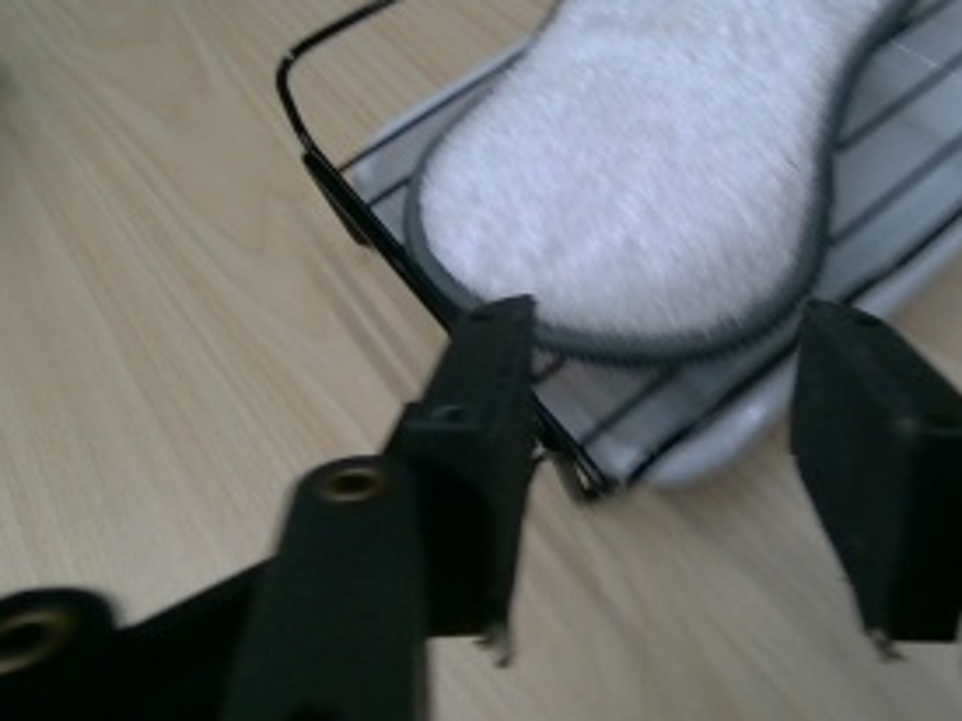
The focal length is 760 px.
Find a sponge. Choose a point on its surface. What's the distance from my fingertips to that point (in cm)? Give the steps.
Where the fingertips would meet: at (649, 359), depth ≈ 11.2 cm
Sponge: at (624, 187), depth ≈ 16.4 cm
Forward = object depth - fingertip depth = 16.4 - 11.2 = 5.2 cm
Right of the fingertips ≈ -0.1 cm
Down from the fingertips ≈ -3.3 cm
Straight-line distance = √(forward² + right² + down²) = √(5.2² + (-0.1)² + (-3.3)²) = 6.2 cm
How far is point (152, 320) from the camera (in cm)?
22.5
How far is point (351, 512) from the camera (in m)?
0.065
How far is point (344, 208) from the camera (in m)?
0.194
